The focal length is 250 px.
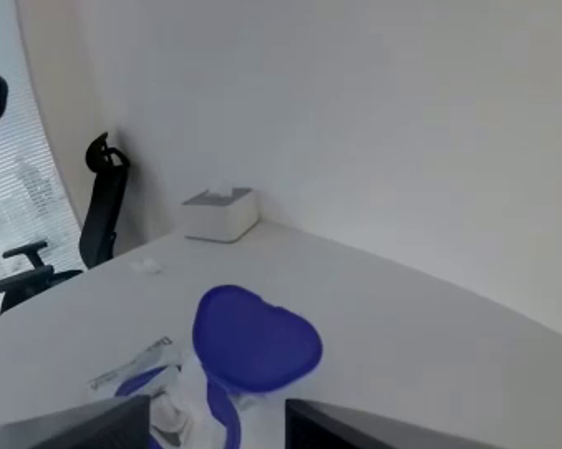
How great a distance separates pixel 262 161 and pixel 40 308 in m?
0.471

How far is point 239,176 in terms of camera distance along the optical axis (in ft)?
1.757

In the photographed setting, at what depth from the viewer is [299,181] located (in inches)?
17.48

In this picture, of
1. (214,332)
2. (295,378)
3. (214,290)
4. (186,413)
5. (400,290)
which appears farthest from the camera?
(400,290)

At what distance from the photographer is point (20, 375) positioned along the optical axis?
151 mm

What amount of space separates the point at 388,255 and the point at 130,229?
1169mm

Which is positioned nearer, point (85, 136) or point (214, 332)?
point (214, 332)

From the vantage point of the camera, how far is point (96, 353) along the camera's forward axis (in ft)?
0.661

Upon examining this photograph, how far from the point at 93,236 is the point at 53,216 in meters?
0.428

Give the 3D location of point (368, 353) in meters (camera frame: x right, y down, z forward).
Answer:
(0.092, 0.122, 0.227)

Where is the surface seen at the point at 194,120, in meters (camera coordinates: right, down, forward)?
(-0.192, -0.254, 0.563)

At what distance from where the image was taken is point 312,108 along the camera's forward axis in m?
0.377

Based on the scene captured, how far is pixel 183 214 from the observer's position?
0.459 m

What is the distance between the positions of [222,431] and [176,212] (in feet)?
2.527

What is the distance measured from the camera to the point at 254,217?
19.68 inches

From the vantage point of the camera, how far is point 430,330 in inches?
9.89

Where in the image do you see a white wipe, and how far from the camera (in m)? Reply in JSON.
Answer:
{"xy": [178, 424], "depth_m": 0.113}

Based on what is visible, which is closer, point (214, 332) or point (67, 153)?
point (214, 332)
